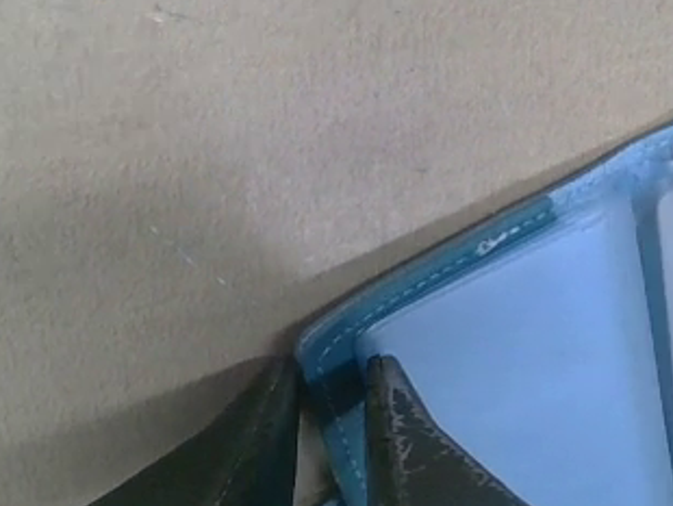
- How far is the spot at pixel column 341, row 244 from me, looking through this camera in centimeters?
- Roughly 15.1 cm.
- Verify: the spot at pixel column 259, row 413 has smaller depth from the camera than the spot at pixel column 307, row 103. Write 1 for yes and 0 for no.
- 1
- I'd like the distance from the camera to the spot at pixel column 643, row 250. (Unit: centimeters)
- Somewhere near 17.0 cm.
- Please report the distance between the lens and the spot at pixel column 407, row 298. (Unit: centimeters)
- Around 15.4 cm.
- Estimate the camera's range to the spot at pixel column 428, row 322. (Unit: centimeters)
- Roughly 15.6 cm.
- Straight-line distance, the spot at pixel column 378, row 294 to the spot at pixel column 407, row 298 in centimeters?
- Approximately 0.5 cm.
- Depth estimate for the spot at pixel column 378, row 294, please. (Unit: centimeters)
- Roughly 15.3 cm.
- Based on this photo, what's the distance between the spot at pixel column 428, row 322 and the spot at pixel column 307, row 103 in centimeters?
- It's about 4.6 cm.
